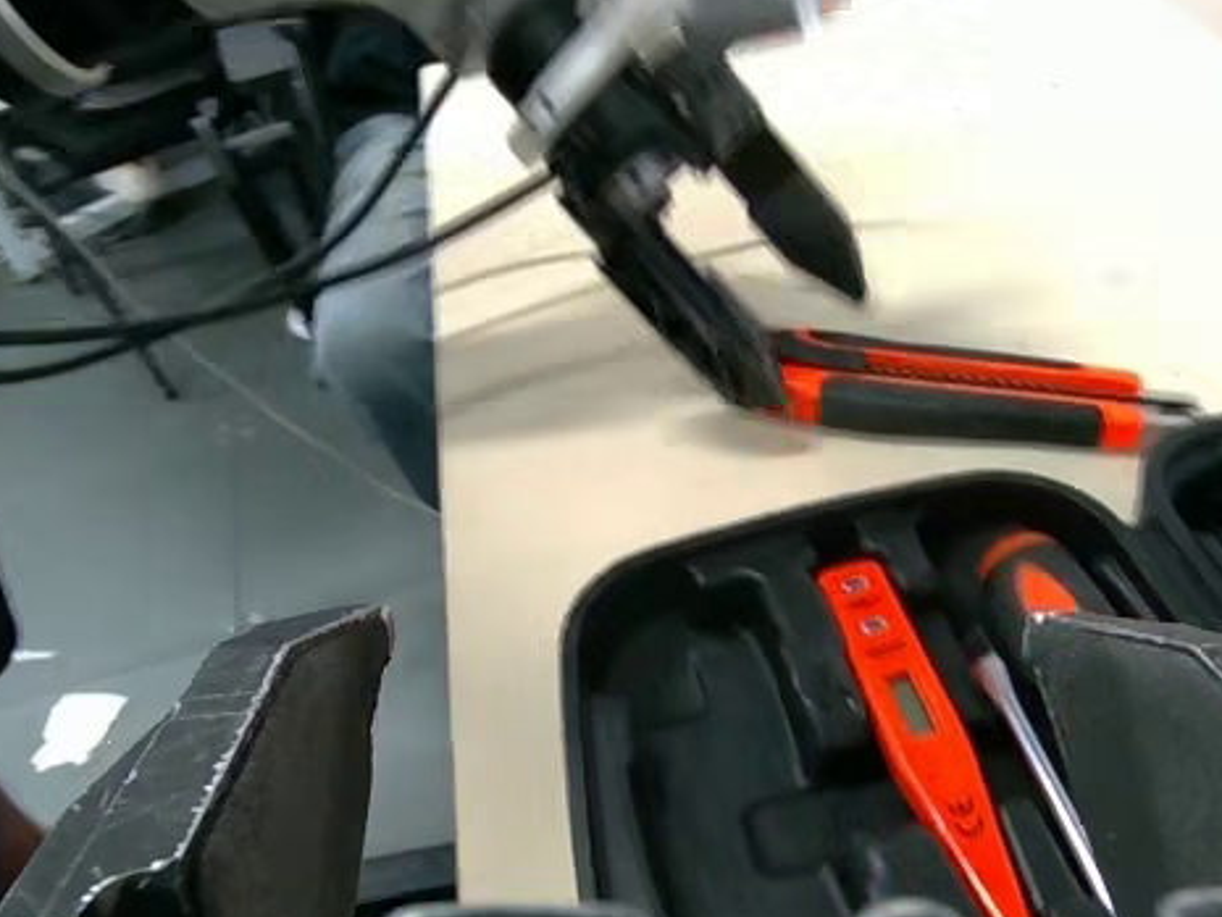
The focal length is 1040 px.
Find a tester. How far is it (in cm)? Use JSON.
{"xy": [918, 721], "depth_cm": 23.4}
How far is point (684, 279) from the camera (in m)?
0.321
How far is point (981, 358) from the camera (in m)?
0.320
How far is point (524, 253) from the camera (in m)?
0.438
